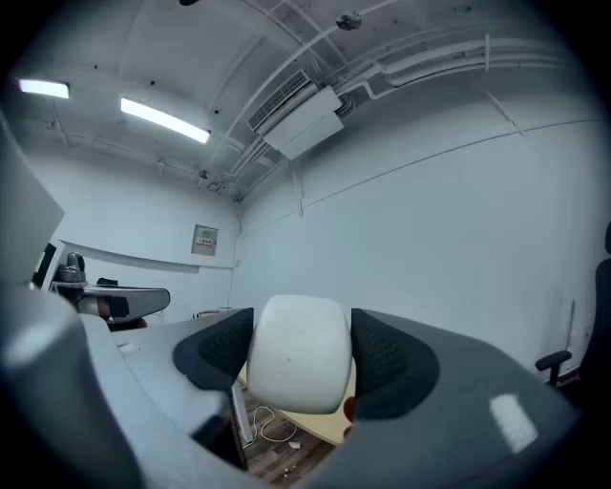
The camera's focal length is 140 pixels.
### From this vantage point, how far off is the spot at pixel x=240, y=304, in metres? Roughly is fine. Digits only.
2.3

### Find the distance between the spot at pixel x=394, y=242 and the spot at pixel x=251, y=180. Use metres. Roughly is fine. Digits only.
2.4

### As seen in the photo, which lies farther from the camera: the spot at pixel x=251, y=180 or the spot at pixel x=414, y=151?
spot at pixel x=251, y=180

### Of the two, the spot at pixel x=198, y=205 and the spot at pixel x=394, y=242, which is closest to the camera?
spot at pixel x=394, y=242

